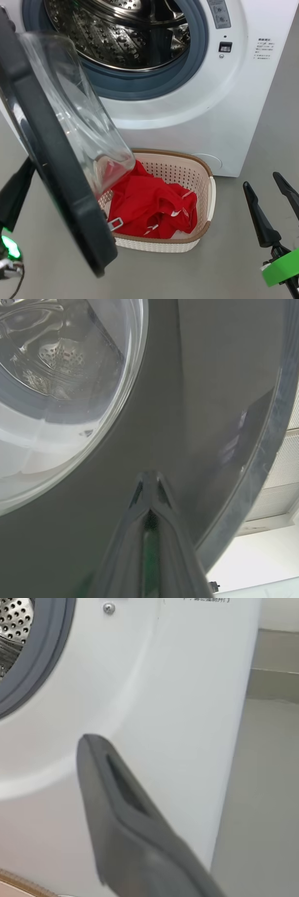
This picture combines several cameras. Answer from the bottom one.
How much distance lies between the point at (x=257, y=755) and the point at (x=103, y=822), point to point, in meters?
about 1.023 meters
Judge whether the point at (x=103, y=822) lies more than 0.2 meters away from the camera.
no
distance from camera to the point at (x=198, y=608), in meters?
about 0.355 meters
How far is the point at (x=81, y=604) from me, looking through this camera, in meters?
about 0.386 meters
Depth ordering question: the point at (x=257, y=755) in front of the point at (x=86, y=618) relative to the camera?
no
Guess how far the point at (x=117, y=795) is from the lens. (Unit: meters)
about 0.090 meters
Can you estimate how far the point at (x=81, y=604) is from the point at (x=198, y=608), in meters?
about 0.091 meters
